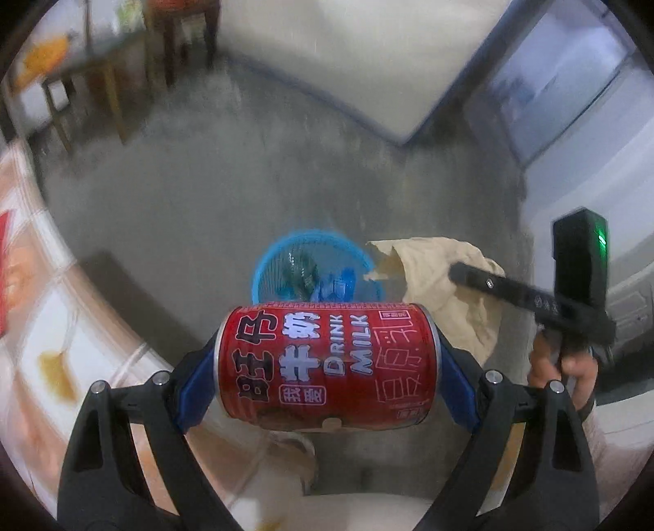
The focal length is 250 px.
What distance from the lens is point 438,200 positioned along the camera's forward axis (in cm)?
102.3

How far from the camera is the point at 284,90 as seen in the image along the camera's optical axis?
3.454 ft

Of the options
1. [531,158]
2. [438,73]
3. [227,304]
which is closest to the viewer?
[227,304]

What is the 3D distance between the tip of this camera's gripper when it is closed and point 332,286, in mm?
383

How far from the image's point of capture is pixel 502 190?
1.357 m

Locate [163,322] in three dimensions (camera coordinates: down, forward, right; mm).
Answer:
(155, 517, -412)

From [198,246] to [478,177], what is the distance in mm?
1518

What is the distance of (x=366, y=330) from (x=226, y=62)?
1.686 m

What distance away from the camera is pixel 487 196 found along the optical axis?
4.029 ft

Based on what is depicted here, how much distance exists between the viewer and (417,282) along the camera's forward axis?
0.219 metres

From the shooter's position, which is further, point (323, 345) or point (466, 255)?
point (466, 255)

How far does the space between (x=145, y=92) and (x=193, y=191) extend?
83.1cm

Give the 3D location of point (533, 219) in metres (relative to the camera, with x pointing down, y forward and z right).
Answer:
(-0.296, 1.354, 1.490)

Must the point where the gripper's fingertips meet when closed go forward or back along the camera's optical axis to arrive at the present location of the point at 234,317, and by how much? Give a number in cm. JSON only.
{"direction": "back", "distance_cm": 3.2}

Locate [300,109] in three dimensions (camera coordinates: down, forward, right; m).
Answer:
(-0.701, 1.006, -0.129)

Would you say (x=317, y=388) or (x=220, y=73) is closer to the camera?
(x=317, y=388)

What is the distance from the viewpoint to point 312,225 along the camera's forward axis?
76.3 centimetres

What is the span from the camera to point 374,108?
101.6cm

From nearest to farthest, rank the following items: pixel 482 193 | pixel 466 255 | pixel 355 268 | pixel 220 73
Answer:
pixel 466 255 → pixel 355 268 → pixel 220 73 → pixel 482 193

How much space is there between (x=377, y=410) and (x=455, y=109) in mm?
2399

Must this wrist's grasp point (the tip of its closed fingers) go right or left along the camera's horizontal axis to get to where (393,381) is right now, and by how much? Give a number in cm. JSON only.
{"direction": "right", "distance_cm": 2.5}

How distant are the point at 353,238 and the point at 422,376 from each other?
0.719 m

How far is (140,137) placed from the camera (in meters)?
0.699

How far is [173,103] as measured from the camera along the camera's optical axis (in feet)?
2.674

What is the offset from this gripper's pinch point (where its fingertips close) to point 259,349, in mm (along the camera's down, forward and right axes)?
(-2, -43, -25)

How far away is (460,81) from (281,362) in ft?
3.791
